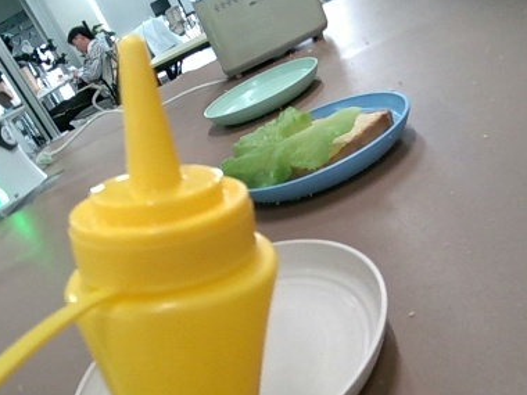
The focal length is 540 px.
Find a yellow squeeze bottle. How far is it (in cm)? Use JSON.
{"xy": [162, 236], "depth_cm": 8.9}
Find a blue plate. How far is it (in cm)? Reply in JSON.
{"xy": [329, 176], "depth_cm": 45.8}
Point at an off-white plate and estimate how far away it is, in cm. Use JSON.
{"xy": [329, 298], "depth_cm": 32.4}
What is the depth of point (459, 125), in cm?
47.6
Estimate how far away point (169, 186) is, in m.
0.094
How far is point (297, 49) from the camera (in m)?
1.161
